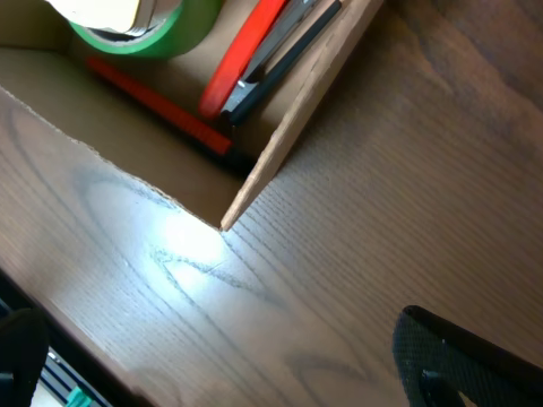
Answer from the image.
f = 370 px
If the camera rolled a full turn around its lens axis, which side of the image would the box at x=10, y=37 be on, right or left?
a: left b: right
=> a
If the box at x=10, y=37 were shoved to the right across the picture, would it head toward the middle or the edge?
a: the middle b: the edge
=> a
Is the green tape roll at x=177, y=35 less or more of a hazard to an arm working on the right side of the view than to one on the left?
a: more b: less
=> b
